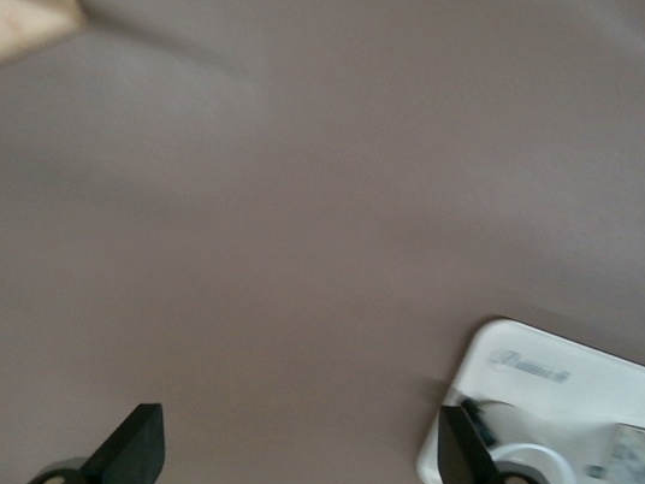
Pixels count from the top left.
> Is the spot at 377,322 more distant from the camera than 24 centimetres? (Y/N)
Y
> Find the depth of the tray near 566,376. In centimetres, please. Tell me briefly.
The tray near 566,376 lies at roughly 50.3 centimetres from the camera.
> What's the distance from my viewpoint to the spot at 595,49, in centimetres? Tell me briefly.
The range from the camera to the spot at 595,49 is 44.6 centimetres.
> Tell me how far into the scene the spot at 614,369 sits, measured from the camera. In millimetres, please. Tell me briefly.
In this image, the depth of the spot at 614,369 is roughly 498 millimetres.
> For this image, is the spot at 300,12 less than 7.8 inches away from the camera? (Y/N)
N
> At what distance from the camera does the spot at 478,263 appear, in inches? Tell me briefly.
The depth of the spot at 478,263 is 19.3 inches.
